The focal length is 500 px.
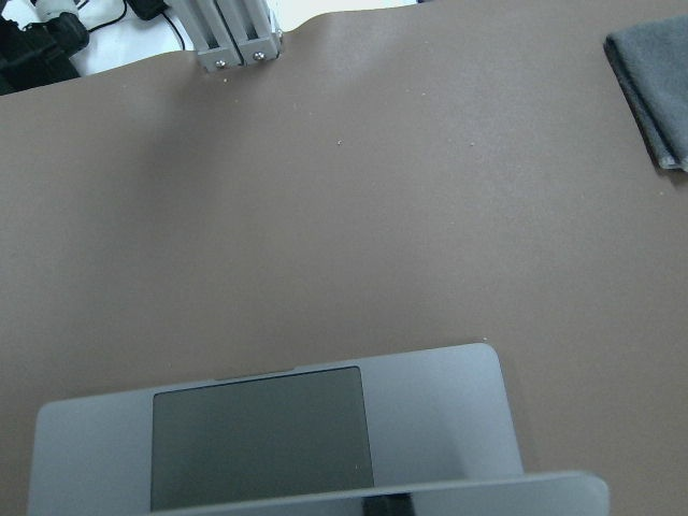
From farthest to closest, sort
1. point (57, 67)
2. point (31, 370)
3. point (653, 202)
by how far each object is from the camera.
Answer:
point (57, 67), point (31, 370), point (653, 202)

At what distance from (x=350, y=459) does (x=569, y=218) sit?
210 millimetres

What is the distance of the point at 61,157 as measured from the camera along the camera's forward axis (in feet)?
1.366

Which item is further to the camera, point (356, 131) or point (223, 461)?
point (356, 131)

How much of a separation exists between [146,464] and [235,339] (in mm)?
94

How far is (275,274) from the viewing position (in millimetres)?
351

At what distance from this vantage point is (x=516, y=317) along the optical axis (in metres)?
0.316

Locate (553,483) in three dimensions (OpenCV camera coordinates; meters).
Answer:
(0.074, 0.081, 0.178)

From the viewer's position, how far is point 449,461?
0.939 feet

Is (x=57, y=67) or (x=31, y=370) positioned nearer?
(x=31, y=370)

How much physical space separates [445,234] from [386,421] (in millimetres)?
130

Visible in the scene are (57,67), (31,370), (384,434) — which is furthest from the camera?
(57,67)

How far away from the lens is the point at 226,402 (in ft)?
1.042

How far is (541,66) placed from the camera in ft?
1.234

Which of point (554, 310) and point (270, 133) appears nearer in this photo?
point (554, 310)

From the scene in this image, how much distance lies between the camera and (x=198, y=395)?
322 millimetres

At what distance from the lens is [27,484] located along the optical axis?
327 millimetres

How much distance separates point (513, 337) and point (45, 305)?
0.334 metres

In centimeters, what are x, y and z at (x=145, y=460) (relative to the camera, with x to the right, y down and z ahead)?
(-12.6, 12.9, 31.3)

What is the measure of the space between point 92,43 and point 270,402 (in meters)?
0.481

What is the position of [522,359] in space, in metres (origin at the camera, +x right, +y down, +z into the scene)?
(0.110, 0.064, 0.307)

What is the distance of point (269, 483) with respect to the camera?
0.973ft

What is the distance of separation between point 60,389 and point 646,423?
14.82 inches
